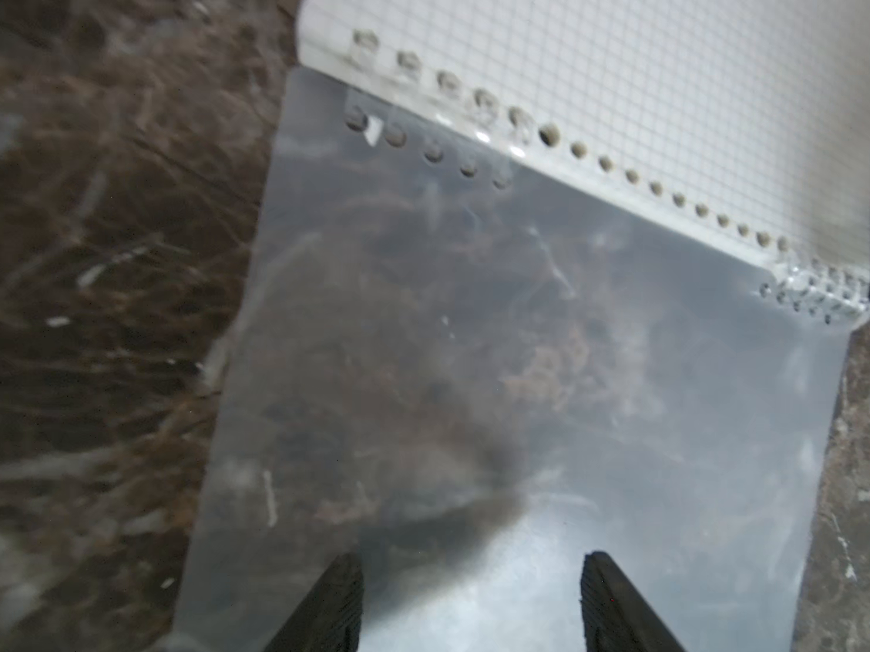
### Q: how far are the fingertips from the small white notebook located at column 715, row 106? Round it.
15 cm

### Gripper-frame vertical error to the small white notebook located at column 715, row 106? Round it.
up 10 cm

